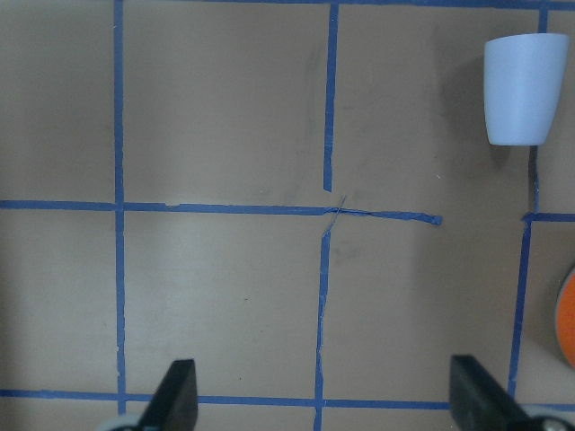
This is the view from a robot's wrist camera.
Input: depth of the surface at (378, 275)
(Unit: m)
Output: 0.498 m
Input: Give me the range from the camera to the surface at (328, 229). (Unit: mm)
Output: 492 mm
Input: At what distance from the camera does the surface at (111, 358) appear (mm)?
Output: 511 mm
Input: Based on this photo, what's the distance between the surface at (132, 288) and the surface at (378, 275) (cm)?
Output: 29.5 cm
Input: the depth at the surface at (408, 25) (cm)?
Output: 46.5 cm
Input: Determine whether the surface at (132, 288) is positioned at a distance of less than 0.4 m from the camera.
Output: no
